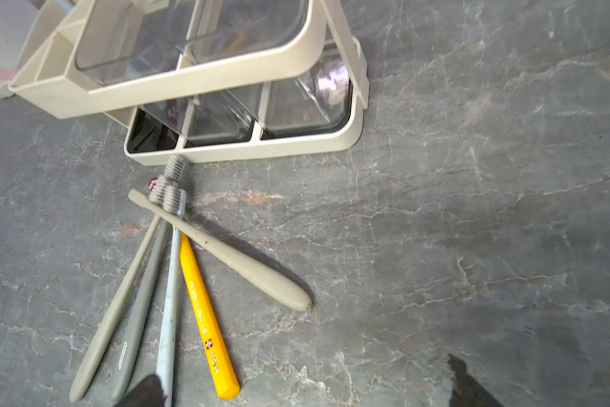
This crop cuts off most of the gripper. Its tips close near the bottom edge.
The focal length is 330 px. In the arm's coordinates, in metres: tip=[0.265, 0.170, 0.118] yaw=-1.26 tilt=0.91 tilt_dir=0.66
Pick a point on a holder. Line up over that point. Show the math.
Holder: at (188, 71)
Spot straight below the gripper: (381, 372)
Offset right in the image ~ -0.073 m
Offset up in the image ~ 0.141 m
Image right, in the arm's axes = (cos(yaw), sin(yaw)) = (cos(-1.26), sin(-1.26)) = (0.306, -0.952)
Image up, in the arm's axes = (-sin(yaw), cos(yaw)) = (0.952, 0.306)
Move = offset right * image right + offset up * image up = -0.073 * (0.306, -0.952) + 0.141 * (0.952, 0.306) = (0.112, 0.113) m
New position = tip + move = (0.265, 0.170) + (0.112, 0.113) = (0.377, 0.283) m
Distance to move = sqrt(0.112**2 + 0.113**2) = 0.159 m
Already lined up (within 0.02 m)? 0.159 >= 0.02, so no
